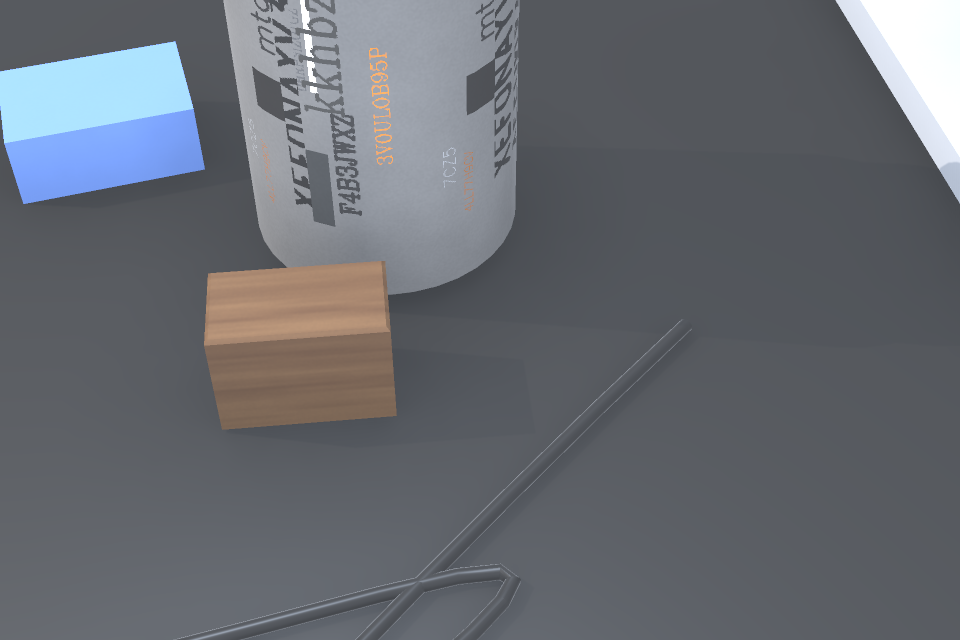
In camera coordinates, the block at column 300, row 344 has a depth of 12.0 inches.
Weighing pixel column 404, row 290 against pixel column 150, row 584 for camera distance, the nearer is pixel column 150, row 584.
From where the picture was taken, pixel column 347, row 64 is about 11.7 inches away.
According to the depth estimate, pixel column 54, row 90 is 15.1 inches from the camera.
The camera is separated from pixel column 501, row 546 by 11.8 inches.
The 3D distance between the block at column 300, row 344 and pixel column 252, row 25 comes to 2.8 inches.
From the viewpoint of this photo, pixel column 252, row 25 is 11.9 inches away.
